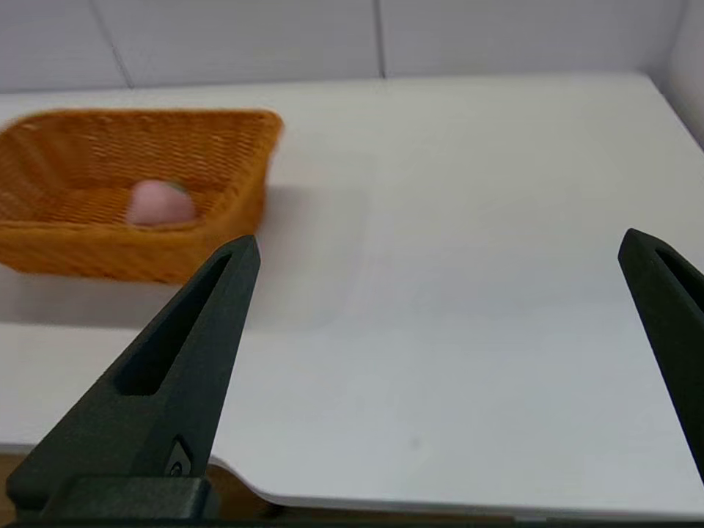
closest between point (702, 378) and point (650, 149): point (702, 378)
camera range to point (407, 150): 509 mm
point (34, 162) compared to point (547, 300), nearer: point (547, 300)
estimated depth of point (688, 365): 91 mm
